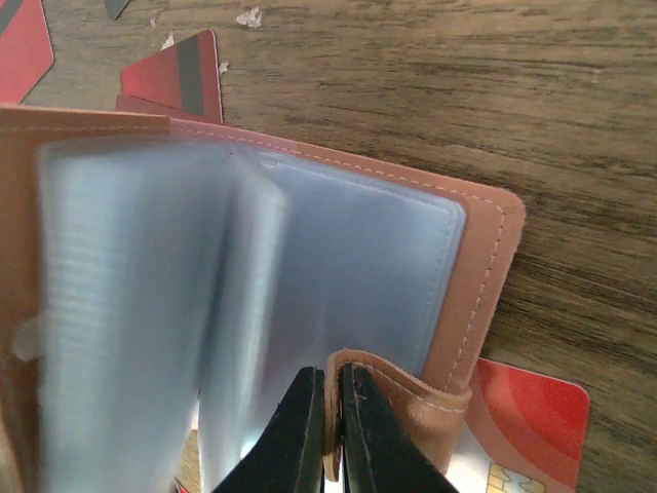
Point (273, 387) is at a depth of 110 mm.
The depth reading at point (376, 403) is 73 mm.
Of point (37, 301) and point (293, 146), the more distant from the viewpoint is point (293, 146).
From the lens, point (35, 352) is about 74 mm away.
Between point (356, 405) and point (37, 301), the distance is 62 mm.
